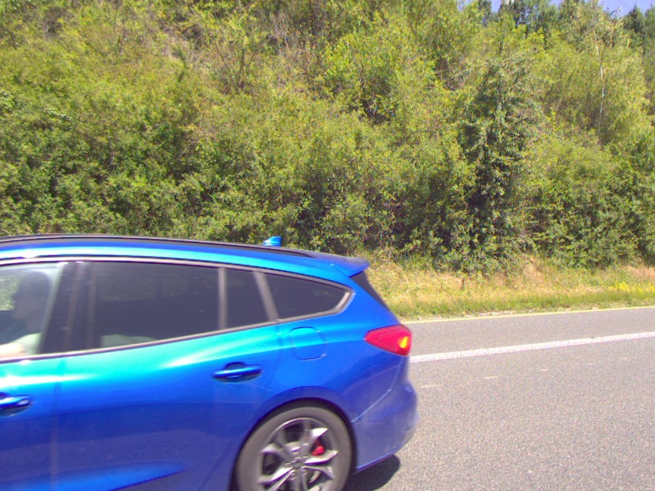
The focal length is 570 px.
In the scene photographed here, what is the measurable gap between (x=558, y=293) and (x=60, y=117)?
1176 centimetres

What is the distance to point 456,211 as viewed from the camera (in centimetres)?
1587

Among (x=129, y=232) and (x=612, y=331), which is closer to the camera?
(x=612, y=331)

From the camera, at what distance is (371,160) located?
14520 millimetres

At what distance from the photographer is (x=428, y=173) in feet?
49.8

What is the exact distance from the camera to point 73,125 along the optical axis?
11839mm

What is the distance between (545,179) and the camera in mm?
17829

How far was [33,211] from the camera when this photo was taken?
10917 mm

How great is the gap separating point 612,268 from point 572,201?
263cm

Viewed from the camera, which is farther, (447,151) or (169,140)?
(447,151)

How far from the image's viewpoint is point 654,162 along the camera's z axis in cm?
2020

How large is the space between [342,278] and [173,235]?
31.4ft

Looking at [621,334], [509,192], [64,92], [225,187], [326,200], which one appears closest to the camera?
[621,334]

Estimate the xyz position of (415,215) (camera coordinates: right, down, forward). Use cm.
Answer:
(246, -80, 1568)

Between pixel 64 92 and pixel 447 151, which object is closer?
pixel 64 92

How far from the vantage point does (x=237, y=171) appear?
13.2 meters

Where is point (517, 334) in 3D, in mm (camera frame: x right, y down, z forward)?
(1266, 571, 3734)

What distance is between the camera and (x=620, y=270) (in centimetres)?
1872

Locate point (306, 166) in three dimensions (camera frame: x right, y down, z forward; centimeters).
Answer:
(-51, -184, 1370)

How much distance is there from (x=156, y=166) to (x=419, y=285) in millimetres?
9883

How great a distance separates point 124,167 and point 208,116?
3.07m

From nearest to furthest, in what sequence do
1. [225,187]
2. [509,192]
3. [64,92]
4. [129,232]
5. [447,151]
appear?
[64,92], [129,232], [225,187], [447,151], [509,192]

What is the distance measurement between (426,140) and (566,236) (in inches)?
268
